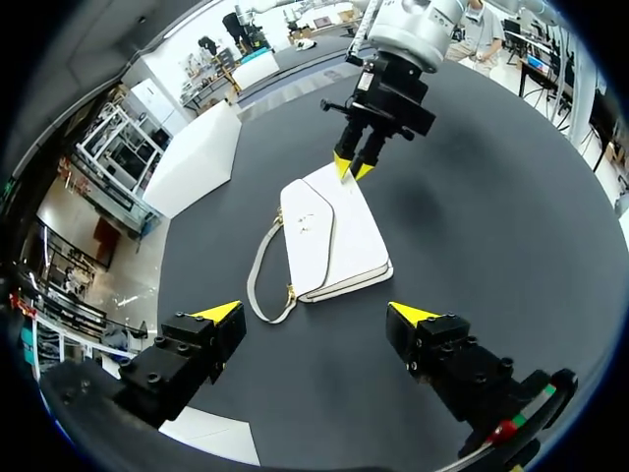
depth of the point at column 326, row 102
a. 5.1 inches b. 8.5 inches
b.
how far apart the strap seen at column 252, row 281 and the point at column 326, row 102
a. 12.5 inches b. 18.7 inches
a.
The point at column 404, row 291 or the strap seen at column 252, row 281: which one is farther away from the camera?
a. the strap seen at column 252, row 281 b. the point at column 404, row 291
a.
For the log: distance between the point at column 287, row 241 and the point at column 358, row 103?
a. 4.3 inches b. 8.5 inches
b.
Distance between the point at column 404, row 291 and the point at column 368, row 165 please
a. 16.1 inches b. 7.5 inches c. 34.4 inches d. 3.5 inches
b.
